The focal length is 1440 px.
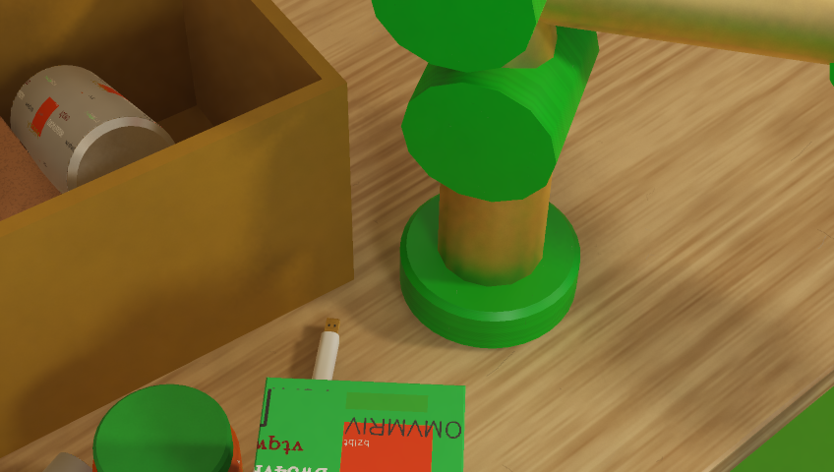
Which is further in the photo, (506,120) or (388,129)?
(388,129)

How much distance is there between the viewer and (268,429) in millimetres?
655

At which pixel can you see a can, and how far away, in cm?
[81,126], 79.7 cm

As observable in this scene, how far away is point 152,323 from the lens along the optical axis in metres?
0.82

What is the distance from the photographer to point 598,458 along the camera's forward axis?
0.83m

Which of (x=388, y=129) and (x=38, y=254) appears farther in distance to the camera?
(x=388, y=129)

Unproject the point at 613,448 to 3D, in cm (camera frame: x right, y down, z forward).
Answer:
(11.3, 12.3, 83.2)

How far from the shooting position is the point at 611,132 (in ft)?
3.28

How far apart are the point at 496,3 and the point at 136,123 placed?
22.9 centimetres

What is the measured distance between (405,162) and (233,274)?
187 mm

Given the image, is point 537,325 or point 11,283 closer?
point 11,283

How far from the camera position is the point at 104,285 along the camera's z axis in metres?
0.78

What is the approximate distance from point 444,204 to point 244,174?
0.12 meters

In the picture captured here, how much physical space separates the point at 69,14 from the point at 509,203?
0.30 m

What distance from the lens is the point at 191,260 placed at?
805mm

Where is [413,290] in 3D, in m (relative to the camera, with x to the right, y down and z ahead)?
(-0.002, 0.033, 0.872)

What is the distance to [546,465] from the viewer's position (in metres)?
0.82

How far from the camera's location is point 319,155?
2.657 ft
